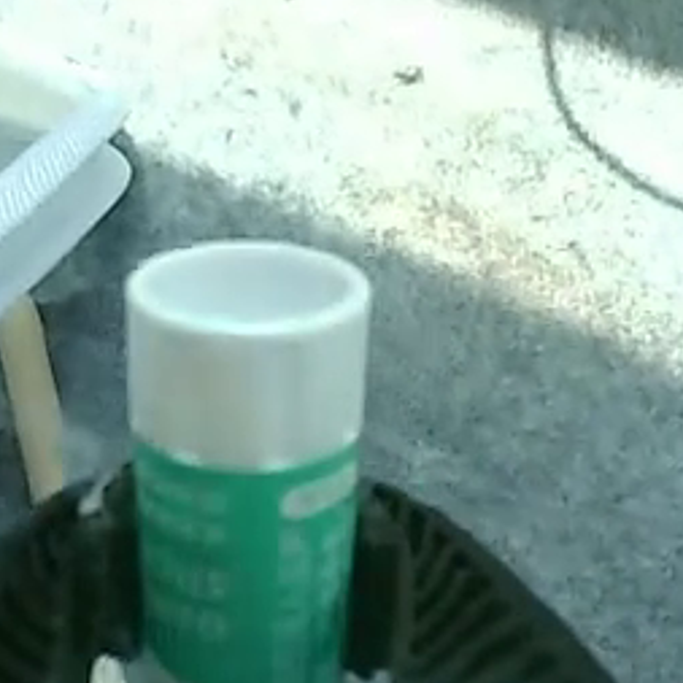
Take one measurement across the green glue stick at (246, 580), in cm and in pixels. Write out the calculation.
Real size ≈ 1.9 cm
Endpoints: (141, 580), (346, 580)
Size in the image = 346 − 141 = 205 px
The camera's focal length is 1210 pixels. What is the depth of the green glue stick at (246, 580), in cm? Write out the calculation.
Depth = focal length × real size / size in the image = 1210 × 1.9 / 205 = 11.2 cm
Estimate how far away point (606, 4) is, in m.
0.305
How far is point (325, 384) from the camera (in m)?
0.105
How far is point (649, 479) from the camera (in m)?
0.276
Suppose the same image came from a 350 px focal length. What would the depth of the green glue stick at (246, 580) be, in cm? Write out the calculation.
Depth = focal length × real size / size in the image = 350 × 1.9 / 205 = 3.2 cm
